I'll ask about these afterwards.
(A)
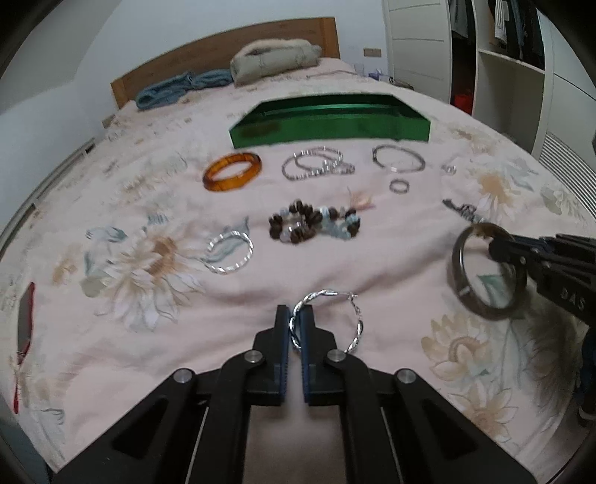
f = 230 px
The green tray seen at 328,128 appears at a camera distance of 28.6 centimeters.
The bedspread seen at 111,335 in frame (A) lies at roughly 12.8 centimeters from the camera.
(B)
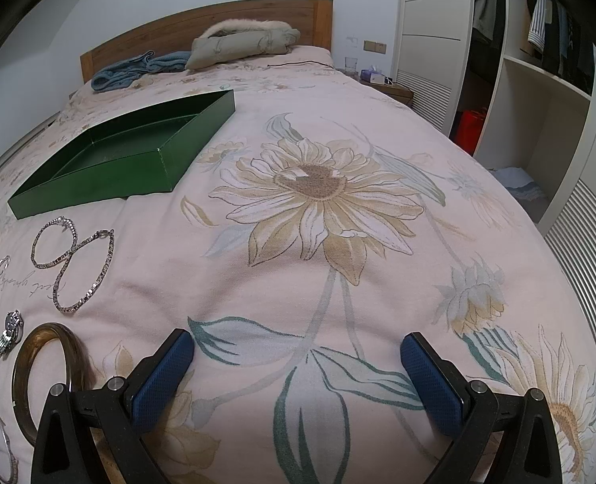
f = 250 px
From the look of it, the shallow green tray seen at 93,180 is 15.1 centimeters from the camera.
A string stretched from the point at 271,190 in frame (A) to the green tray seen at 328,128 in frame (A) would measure 14.5 centimeters.
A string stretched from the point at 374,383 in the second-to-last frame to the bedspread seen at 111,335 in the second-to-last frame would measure 18.4 centimeters.
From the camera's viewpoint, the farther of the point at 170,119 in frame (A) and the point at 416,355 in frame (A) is the point at 170,119 in frame (A).
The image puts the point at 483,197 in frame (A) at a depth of 17.7 centimeters.
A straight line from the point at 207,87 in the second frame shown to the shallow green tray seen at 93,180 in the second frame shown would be 50.0 centimeters long.
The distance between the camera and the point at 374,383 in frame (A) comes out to 6.0 centimeters.
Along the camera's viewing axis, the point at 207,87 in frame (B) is 51.0 centimeters out.
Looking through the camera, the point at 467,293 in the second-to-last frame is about 12.0 centimeters away.
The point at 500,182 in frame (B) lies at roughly 84.5 centimeters from the camera.
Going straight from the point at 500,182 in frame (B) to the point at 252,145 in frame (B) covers 120.4 centimeters.
